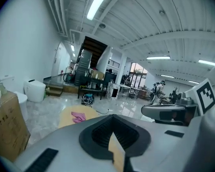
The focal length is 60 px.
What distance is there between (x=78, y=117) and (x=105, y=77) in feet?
8.642

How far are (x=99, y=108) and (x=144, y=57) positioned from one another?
3.784 m

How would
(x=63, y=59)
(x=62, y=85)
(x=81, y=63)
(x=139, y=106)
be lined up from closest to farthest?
(x=62, y=85) → (x=81, y=63) → (x=139, y=106) → (x=63, y=59)

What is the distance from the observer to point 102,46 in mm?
2965

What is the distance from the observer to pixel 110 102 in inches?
99.56

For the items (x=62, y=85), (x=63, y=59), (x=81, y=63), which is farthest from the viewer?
(x=63, y=59)

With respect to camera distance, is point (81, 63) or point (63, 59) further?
point (63, 59)

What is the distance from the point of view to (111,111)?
1.832 metres

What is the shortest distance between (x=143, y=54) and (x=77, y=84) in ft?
12.112

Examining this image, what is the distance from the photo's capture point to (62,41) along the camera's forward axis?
9.002 ft

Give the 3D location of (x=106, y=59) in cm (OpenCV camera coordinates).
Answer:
(-5.1, -139.9, 297.4)

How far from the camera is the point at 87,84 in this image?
2996mm

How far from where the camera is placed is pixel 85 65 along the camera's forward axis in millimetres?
2559

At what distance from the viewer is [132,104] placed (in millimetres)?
2888

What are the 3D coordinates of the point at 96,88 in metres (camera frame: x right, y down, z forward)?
(-0.511, 0.132, 2.852)

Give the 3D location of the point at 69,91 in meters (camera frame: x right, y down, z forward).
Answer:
(-1.592, 0.207, 2.276)

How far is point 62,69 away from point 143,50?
5.950 m

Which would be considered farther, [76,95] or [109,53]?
[109,53]

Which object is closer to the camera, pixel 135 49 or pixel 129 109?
pixel 129 109

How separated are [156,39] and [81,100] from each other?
130.06 inches

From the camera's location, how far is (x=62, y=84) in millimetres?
2202

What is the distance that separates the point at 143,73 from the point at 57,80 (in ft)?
19.341

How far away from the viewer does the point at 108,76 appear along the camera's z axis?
10.425 feet
